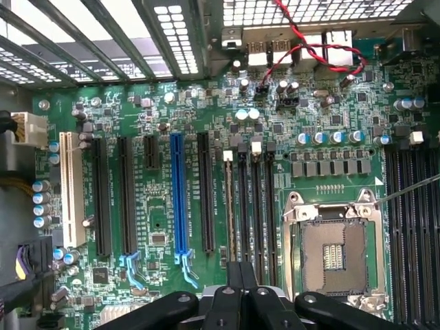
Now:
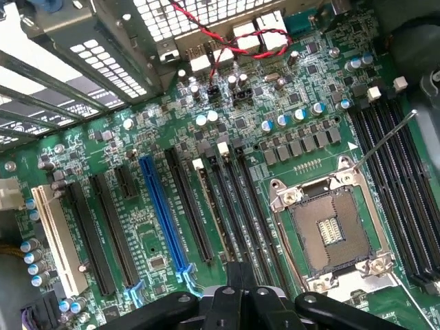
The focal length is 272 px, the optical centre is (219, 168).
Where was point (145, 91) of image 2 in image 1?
[197, 71]
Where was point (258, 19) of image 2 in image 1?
[328, 33]
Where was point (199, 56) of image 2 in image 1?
[258, 52]
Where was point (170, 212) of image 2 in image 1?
[186, 194]
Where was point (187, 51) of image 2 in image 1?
[248, 44]
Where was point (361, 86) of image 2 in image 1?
[405, 127]
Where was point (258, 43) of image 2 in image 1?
[320, 56]
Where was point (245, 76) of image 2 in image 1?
[296, 85]
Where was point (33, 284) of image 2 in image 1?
[34, 224]
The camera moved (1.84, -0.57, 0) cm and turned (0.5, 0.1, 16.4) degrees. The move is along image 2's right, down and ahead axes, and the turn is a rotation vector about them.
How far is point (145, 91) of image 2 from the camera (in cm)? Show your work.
Match in image 1: (197, 71)
Lens distortion: small
Corrected for the turn = (197, 71) rotated by (-0.5, -0.1, -16.4) degrees = (171, 84)
Shift in x = 171 − 145 = 26 px
Pixels from centre = 171 − 219 = -48 px
Depth = (focal length × move right − pixels from centre × move ahead) / shift = (272 × 1.84 − (-48) × 0) / 26 = (500.48 − 0) / 26 = 500.48 / 26 = 19.2 cm
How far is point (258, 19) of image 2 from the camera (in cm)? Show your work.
Match in image 1: (328, 33)
Lens distortion: small
Corrected for the turn = (328, 33) rotated by (-0.5, -0.1, -16.4) degrees = (285, 11)
Shift in x = 285 − 258 = 27 px
Pixels from centre = 285 − 219 = 66 px
Depth = (focal length × move right − pixels from centre × move ahead) / shift = (272 × 1.84 − 66 × 0) / 27 = (500.48 − 0) / 27 = 500.48 / 27 = 18.5 cm
